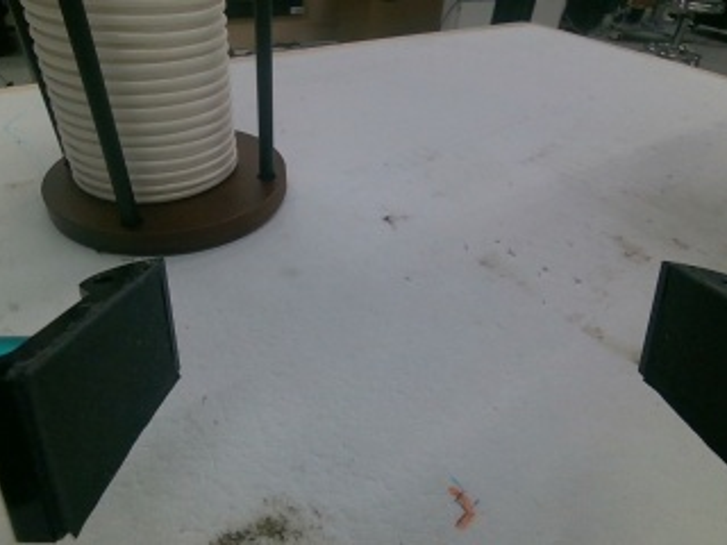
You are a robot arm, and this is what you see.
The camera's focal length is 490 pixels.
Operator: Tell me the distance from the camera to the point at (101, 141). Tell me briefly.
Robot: I'd estimate 17.0cm.
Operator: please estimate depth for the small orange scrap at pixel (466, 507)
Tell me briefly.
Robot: It's roughly 12.9cm from the lens.
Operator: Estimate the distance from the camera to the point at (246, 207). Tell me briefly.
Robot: The camera is 21.3cm from the point at (246, 207).
